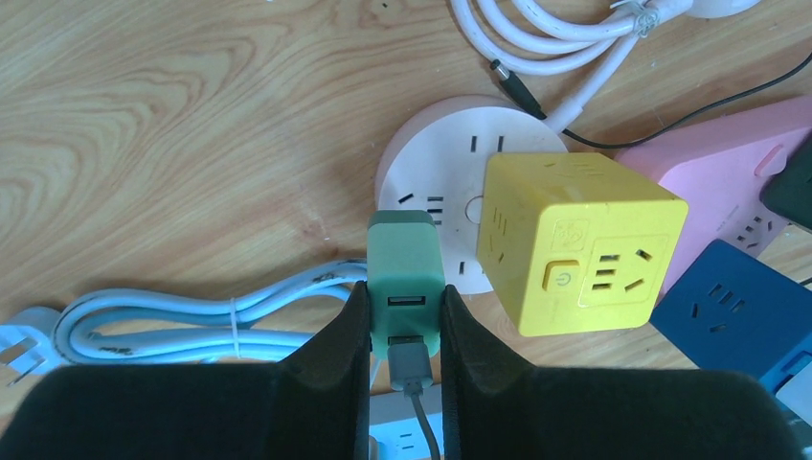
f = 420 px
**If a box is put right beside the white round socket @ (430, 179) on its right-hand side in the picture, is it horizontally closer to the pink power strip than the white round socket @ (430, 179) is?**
yes

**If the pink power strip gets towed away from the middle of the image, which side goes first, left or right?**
right

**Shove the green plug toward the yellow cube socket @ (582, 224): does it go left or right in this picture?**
right

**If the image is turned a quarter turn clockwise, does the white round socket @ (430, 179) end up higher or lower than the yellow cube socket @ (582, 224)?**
higher

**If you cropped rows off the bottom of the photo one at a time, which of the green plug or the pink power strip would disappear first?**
the green plug

